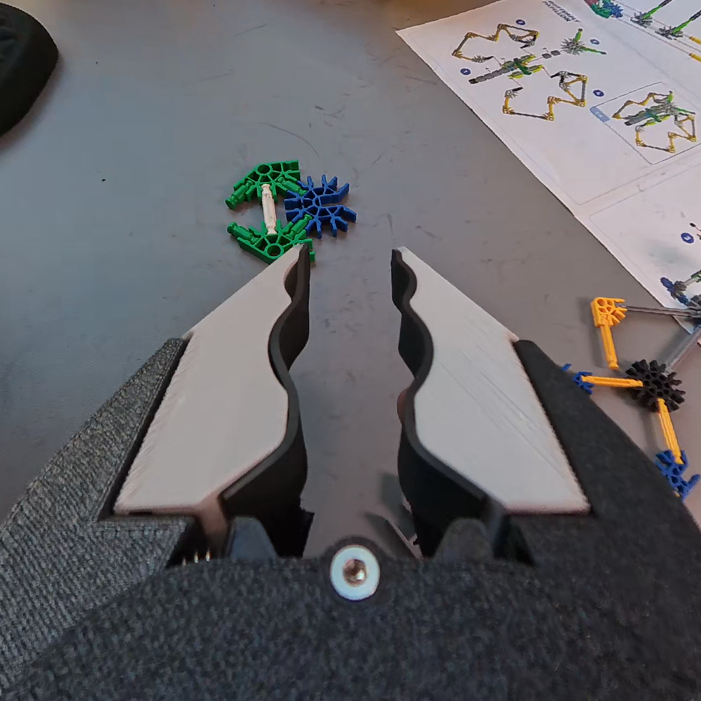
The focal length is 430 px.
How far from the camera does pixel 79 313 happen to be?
189mm

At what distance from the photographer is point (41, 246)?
7.87 inches

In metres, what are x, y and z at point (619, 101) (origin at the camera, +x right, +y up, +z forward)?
(0.175, 0.165, 0.259)

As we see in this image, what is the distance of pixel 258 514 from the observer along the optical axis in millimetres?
74

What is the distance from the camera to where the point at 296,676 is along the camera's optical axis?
0.05 meters

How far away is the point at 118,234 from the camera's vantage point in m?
0.20

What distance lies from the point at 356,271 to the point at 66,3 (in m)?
0.30

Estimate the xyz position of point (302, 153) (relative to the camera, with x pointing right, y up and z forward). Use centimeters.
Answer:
(-2.8, 11.5, 23.1)

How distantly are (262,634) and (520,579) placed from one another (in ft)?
0.10

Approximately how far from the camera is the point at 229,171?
0.733ft

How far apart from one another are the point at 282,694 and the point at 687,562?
5.3cm

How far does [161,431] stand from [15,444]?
0.13 metres

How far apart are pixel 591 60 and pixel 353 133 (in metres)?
0.19

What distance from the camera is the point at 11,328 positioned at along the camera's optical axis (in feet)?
0.60

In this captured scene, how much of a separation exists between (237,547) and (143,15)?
36.1 centimetres

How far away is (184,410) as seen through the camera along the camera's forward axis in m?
0.08

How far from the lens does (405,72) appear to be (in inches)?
10.34

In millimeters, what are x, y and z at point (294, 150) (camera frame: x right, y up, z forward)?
(-32, 116, 231)
